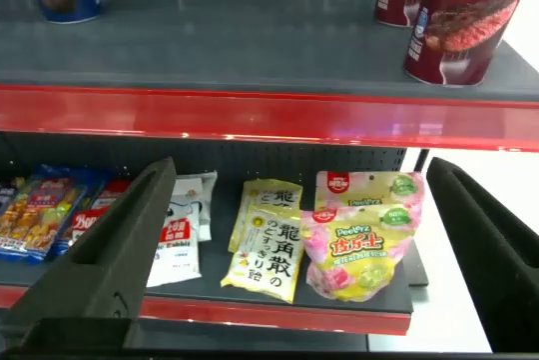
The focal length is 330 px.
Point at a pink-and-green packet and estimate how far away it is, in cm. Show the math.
Pixel: (364, 235)
Endpoints: (310, 257), (406, 250)
Size in the image = √((406 − 310)² + (257 − 250)²) = 96 px
Actual size ≈ 15.5 cm
Distance = focal length × actual size / size in the image = 330 × 15.5 / 96 = 53.3 cm
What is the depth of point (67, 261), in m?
0.077
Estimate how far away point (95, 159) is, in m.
0.776
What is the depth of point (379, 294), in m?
0.596
